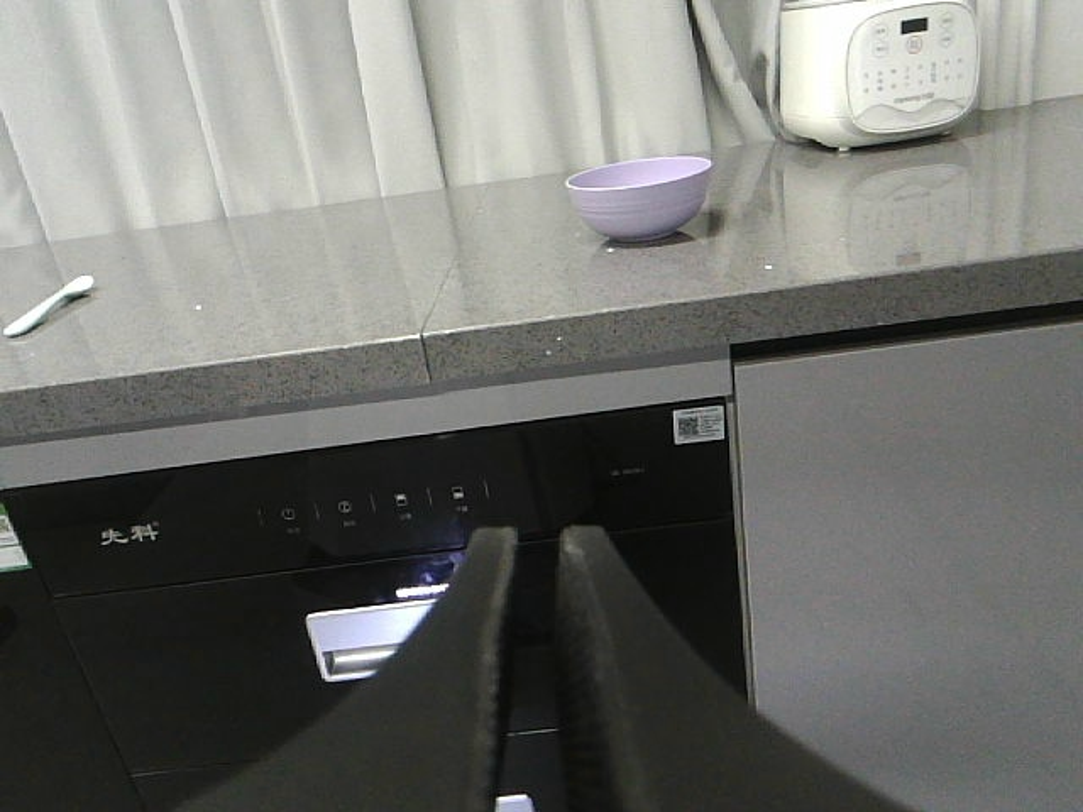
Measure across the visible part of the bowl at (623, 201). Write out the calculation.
True span ≈ 11.5 cm
Edge pixels: (573, 207), (704, 193)
Apparent span = √((704 − 573)² + (207 − 193)²) = 132 px
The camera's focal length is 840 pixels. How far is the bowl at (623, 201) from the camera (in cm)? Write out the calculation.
Distance = focal length × true span ÷ apparent span = 840 × 11.5 ÷ 132 = 73.2 cm
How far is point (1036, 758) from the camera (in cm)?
78.7
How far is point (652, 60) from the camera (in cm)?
114.3
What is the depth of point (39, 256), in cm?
114.7
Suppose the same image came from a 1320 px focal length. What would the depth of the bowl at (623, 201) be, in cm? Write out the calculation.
Distance = focal length × true span ÷ apparent span = 1320 × 11.5 ÷ 132 = 115.0 cm
